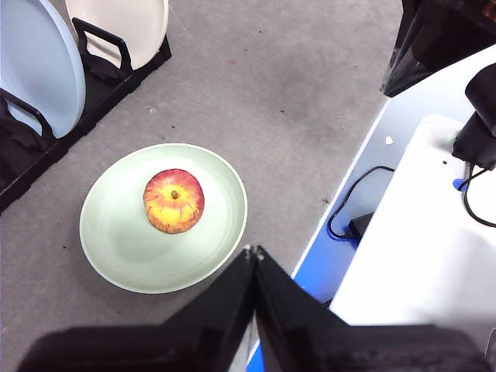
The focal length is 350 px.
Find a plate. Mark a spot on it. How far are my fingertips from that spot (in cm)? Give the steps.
Where the fingertips would meet: pixel (256, 271), depth: about 12.3 cm
Plate: pixel (145, 260), depth: about 41.8 cm
Forward = object depth - fingertip depth = 41.8 - 12.3 = 29.5 cm
Right of the fingertips: about -13.0 cm
Down from the fingertips: about 5.8 cm
Total distance = sqrt(forward^2 + right^2 + down^2) = sqrt(29.5^2 + (-13.0)^2 + 5.8^2) = 32.8 cm
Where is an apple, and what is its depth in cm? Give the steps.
Location: (173, 195)
Edges: (166, 170), (182, 232)
Size in pixels = sqrt((182 - 166)^2 + (232 - 170)^2) = 64 px
True size: about 7.4 cm
Distance = focal length * true size / size in pixels = 350 * 7.4 / 64 = 40.5 cm
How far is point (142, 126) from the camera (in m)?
0.52
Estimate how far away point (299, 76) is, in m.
0.56
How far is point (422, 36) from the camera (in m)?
0.26
